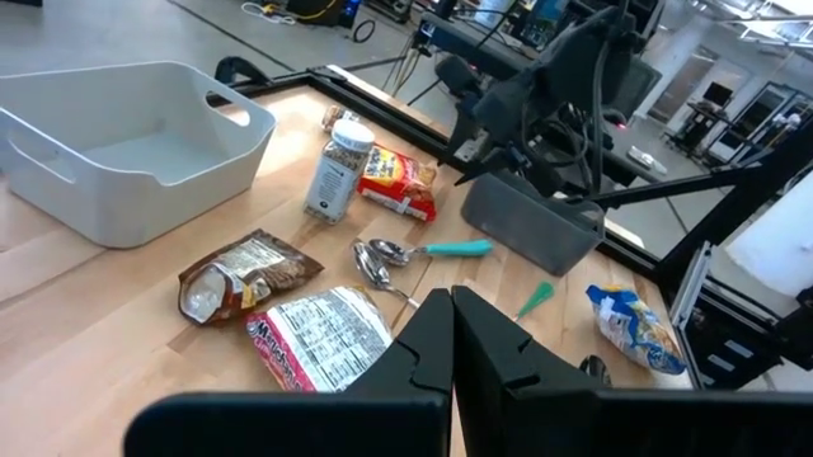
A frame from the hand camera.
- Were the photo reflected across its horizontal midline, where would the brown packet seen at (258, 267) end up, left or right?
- Left.
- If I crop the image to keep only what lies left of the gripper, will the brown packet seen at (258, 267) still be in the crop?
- Yes.
